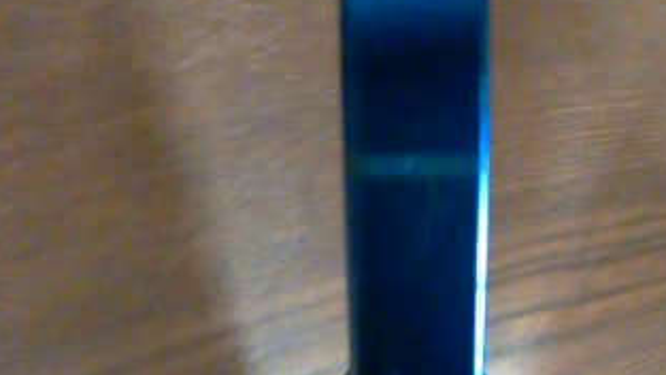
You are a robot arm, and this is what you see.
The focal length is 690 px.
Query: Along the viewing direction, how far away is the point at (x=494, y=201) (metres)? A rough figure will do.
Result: 0.19 m
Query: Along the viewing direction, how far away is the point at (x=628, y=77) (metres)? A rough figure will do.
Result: 0.21 m
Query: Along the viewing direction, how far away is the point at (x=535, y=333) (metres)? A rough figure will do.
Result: 0.20 m
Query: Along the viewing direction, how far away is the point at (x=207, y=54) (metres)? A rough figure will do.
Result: 0.15 m
